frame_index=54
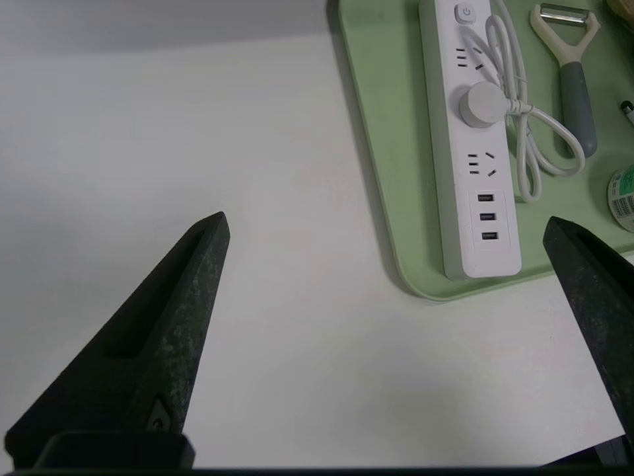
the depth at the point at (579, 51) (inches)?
Depth: 14.1 inches.
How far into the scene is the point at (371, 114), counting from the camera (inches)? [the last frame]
Roughly 13.0 inches from the viewpoint.
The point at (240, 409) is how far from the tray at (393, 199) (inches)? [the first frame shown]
Looks like 7.2 inches.
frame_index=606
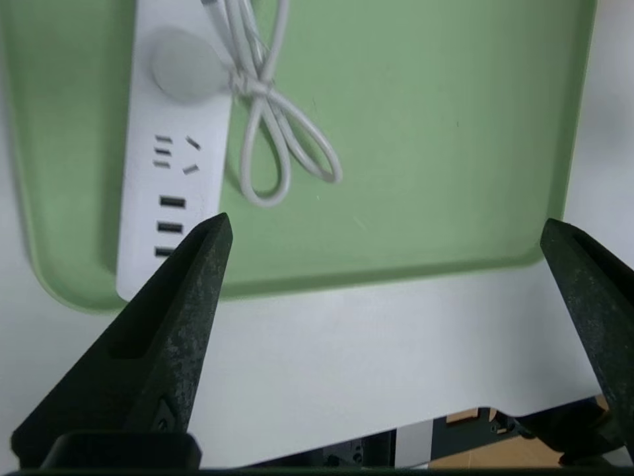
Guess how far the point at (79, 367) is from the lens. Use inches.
Depth: 2.9 inches.
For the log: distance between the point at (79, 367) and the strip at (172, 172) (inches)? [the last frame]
It's about 6.6 inches.
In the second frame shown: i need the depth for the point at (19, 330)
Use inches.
Maybe 10.0 inches.
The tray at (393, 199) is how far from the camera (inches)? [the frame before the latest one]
Close to 12.7 inches.
